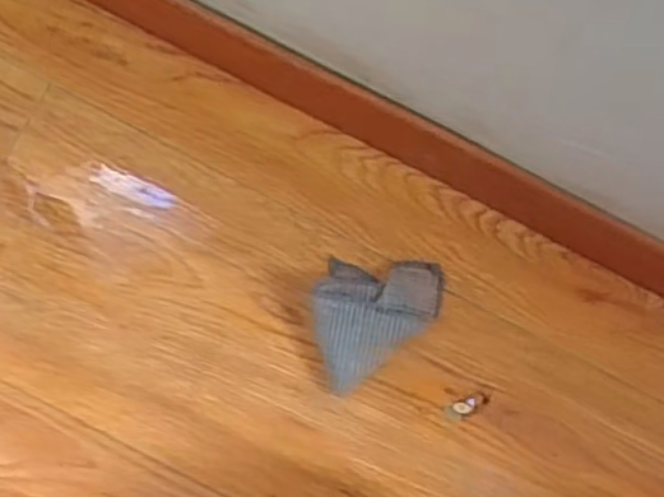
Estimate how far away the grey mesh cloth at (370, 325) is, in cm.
53.9
